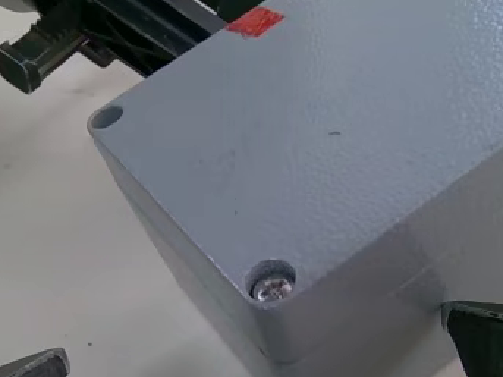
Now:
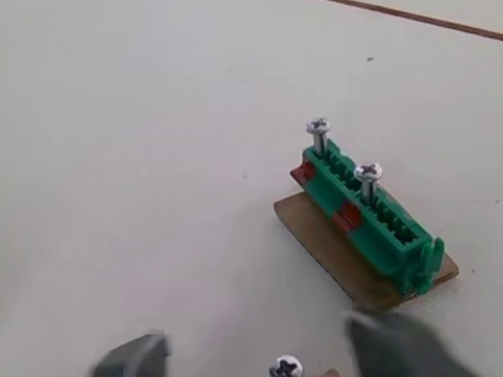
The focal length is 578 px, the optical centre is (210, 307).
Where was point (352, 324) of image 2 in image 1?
on the gripper
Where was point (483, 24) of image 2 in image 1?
out of view
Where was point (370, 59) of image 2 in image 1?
out of view
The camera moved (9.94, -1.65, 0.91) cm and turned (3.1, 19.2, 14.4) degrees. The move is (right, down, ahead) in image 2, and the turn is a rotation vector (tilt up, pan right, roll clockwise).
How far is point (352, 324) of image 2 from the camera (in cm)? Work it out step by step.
In image 1: it moves with the camera, so can't triangulate
Estimated depth ≈ 10.7 cm
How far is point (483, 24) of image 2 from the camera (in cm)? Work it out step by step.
In image 1: out of view, so can't triangulate
Estimated depth ≈ 20.4 cm
